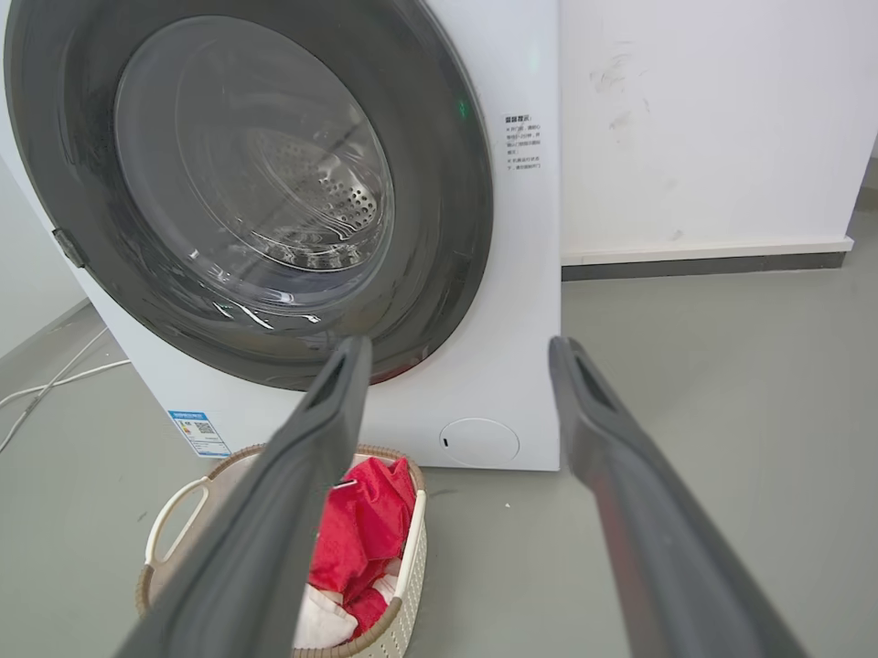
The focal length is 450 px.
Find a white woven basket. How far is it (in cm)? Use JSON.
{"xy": [396, 618], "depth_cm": 43.4}
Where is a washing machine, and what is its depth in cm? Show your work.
Position in the image: (283, 161)
Edges: (48, 234), (558, 234)
Apparent size = 558 − 48 = 510 px
Physical size ≈ 54.5 cm
Depth = focal length × physical size ÷ apparent size = 450 × 54.5 ÷ 510 = 48.1 cm
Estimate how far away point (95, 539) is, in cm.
70.6
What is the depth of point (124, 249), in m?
0.515
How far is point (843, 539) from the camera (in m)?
0.547
